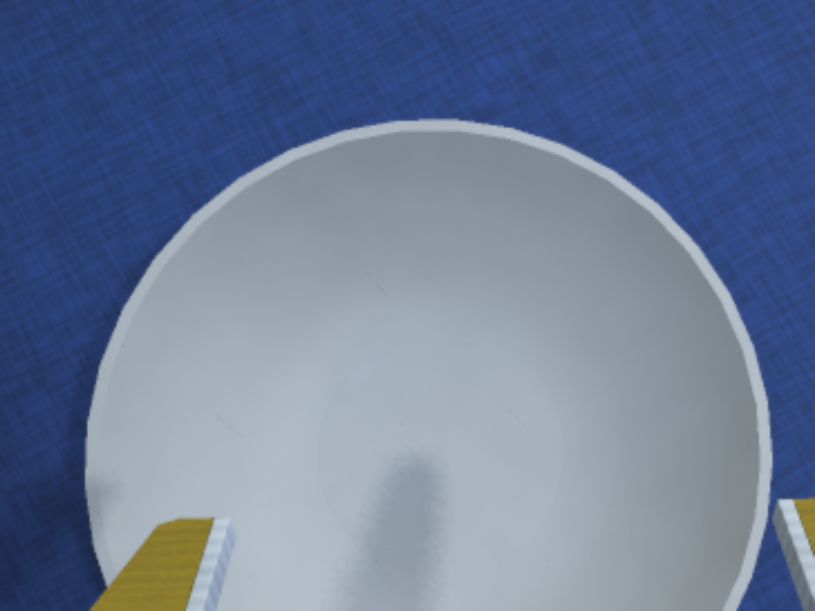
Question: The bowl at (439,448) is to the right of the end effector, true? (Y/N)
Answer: N

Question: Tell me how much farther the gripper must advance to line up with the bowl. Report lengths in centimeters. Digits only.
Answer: 10.5

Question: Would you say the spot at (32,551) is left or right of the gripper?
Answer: left

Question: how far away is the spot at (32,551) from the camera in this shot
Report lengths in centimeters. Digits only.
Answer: 24.6

